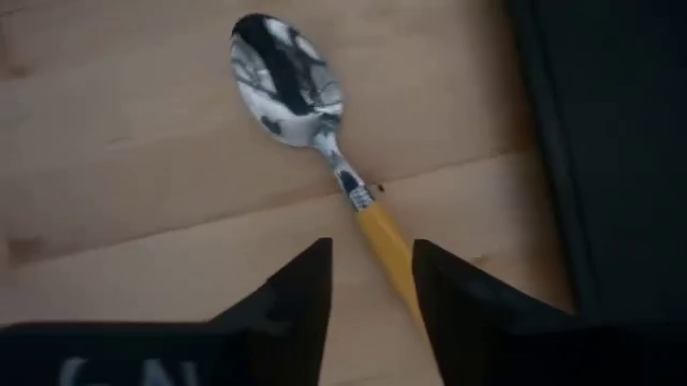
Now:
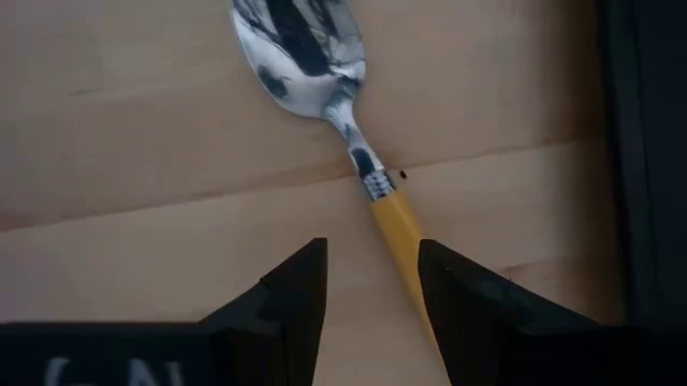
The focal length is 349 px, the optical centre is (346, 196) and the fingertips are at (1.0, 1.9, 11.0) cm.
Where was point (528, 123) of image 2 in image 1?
[479, 139]
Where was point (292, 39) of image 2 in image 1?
[284, 91]
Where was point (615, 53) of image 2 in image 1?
[533, 81]
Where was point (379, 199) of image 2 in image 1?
[362, 209]
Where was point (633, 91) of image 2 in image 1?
[551, 110]
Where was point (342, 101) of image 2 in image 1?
[327, 133]
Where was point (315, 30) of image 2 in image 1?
[300, 81]
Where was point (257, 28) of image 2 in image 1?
[258, 89]
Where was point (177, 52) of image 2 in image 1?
[189, 105]
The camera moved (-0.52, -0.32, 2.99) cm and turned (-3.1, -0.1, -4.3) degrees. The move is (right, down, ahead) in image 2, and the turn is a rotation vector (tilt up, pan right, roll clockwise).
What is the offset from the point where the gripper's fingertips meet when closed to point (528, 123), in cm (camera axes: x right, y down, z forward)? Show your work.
Same point in image 1: (479, 139)
Lens distortion: small
Without the rotation = (479, 139) rotated by (3.1, 0.1, 4.3) degrees = (486, 130)
Parallax in x = 486 - 528 = -42 px
Pixels from centre = 486 - 346 = 140 px
Depth = (focal length * move right - pixels from centre * move ahead) / parallax = (349 * (-0.52) - 140 * 2.99) / (-42) = (-181.48 - 418.6) / (-42) = -600.08 / (-42) = 14.3 cm
Right of the camera = (x - centre x) * depth / focal length = (528 - 346) * 14.3 / 349 = 7.5 cm
Down from the camera = (y - centre y) * depth / focal length = (123 - 196) * 14.3 / 349 = -3.0 cm
Offset = (right, down, depth) - fingertips = (7.5, -3.0, 14.3) - (1.0, 1.9, 11.0) = (6.5, -4.9, 3.3) cm
Would closing now pinch that exact spot? no
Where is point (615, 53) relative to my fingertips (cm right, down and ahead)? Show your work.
Same point in image 1: (533, 81)
Lens distortion: small
Without the rotation = (533, 81) rotated by (3.1, 0.1, 4.3) degrees = (546, 74)
Parallax in x = 546 - 615 = -69 px
Pixels from centre = 546 - 346 = 200 px
Depth = (focal length * move right - pixels from centre * move ahead) / parallax = (349 * (-0.52) - 200 * 2.99) / (-69) = (-181.48 - 598) / (-69) = -779.48 / (-69) = 11.3 cm
Right of the camera ≈ 8.9 cm
Down from the camera ≈ -4.7 cm
Offset = (right, down, depth) - fingertips = (8.9, -4.7, 11.3) - (1.0, 1.9, 11.0) = (7.9, -6.6, 0.3) cm
Would closing now pinch that exact spot? no
